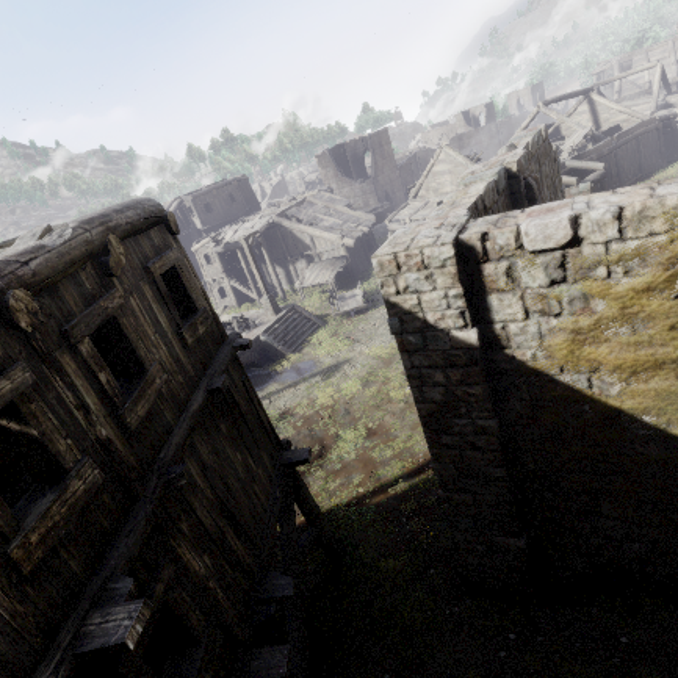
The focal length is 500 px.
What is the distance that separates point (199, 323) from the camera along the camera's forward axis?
8598 millimetres

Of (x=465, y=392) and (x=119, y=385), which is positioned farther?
(x=465, y=392)

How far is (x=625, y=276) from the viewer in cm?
662

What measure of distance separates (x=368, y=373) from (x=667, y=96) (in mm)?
42541

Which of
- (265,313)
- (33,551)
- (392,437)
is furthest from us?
(265,313)

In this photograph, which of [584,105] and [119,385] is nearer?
[119,385]

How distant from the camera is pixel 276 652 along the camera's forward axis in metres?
6.46

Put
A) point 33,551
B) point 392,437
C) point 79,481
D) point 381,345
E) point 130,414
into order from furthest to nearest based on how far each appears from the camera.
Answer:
point 381,345 > point 392,437 > point 130,414 > point 79,481 > point 33,551

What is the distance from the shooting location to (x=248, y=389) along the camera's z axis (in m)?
9.94

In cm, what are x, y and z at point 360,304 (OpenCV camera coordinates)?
(121, -193, 2911)

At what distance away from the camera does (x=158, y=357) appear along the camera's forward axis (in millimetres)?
7107

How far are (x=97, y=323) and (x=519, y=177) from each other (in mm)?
9055

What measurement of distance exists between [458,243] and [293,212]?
32.4m

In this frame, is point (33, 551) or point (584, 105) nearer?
point (33, 551)

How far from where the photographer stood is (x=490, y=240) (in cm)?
715

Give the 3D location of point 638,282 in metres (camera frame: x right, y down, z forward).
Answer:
(3.75, -0.69, 6.56)

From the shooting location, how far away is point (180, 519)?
624cm

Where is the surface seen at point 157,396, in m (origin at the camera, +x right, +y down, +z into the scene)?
(-2.45, 0.79, 6.60)

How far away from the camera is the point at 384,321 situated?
89.0ft

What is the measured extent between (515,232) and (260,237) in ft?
99.7

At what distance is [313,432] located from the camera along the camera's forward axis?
63.8 ft

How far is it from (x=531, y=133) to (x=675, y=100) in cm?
4189

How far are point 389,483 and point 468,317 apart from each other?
9047 mm
